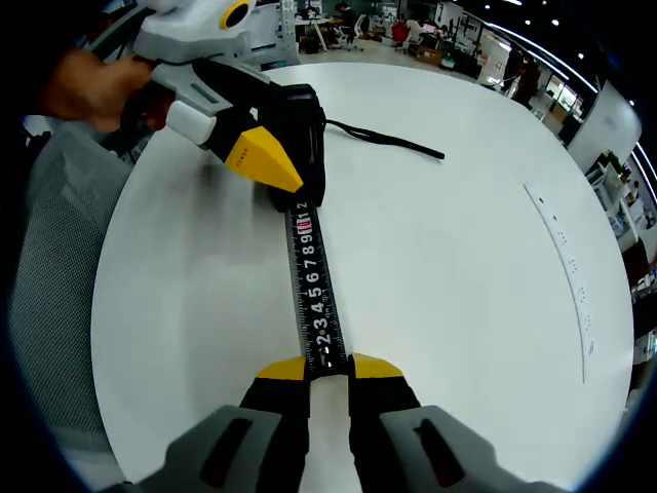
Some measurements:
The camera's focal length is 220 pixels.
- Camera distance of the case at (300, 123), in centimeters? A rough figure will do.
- about 12 cm
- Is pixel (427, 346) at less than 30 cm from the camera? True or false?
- true
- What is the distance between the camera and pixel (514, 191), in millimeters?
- about 193 mm
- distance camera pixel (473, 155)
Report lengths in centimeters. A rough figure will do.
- about 21 cm
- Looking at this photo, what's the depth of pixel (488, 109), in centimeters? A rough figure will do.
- about 31 cm
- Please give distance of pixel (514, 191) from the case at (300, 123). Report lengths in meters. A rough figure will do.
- about 0.26 m
